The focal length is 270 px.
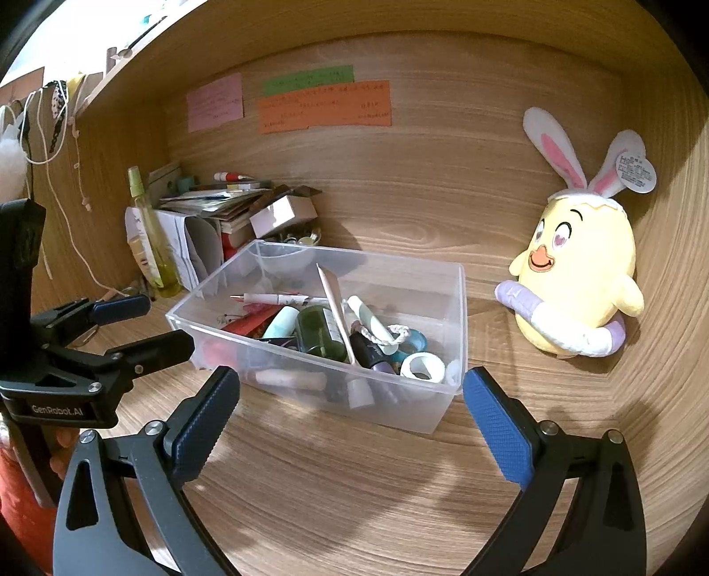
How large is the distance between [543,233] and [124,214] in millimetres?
660

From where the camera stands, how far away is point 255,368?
21.5cm

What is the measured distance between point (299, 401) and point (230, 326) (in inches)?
4.51

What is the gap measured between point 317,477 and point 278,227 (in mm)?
308

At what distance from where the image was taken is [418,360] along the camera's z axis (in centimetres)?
23.2

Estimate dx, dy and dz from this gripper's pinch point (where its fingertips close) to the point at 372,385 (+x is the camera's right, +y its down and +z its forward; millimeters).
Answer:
(14, 23, 43)

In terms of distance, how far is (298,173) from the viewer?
1.263ft

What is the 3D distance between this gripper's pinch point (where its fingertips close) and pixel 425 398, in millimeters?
68

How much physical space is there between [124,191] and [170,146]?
141mm

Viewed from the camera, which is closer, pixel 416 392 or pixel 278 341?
pixel 416 392

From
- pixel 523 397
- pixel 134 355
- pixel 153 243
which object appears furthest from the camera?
pixel 153 243

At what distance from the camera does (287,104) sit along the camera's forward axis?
12.76 inches

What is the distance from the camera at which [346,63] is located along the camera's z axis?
0.265 meters

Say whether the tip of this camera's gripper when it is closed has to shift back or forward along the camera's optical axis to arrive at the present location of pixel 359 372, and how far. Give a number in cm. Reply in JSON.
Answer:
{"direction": "forward", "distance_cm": 3.9}

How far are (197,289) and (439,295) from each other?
0.260 m

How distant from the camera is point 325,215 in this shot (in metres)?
0.408

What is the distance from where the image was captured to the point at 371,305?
1.092 ft

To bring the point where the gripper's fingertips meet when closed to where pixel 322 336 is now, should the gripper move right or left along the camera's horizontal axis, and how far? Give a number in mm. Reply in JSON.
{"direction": "left", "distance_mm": 25}

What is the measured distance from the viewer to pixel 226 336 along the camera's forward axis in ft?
0.646

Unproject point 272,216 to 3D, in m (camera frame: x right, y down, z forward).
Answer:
(-0.106, -0.107, 0.355)

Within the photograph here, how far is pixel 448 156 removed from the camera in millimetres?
298

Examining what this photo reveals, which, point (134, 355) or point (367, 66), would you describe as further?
point (367, 66)

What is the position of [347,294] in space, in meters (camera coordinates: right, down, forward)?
(-0.003, 0.001, 0.335)

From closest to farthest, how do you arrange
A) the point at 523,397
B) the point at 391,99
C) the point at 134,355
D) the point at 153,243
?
the point at 134,355, the point at 523,397, the point at 391,99, the point at 153,243

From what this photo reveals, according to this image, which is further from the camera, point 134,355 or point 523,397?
point 523,397

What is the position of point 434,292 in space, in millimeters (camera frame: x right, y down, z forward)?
(94, -2, 293)

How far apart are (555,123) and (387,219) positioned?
26.8cm
